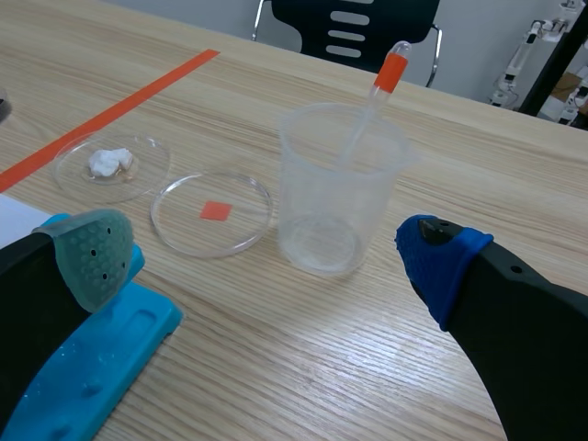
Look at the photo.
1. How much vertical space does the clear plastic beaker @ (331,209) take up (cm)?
approximately 9.6 cm
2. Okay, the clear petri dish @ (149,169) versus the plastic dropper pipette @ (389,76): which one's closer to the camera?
the plastic dropper pipette
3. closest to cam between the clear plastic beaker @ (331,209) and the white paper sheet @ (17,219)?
the clear plastic beaker
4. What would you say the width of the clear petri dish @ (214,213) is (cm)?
approximately 9.2 cm
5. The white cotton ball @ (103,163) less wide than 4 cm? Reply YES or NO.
YES
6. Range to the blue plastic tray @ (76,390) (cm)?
approximately 16.5 cm
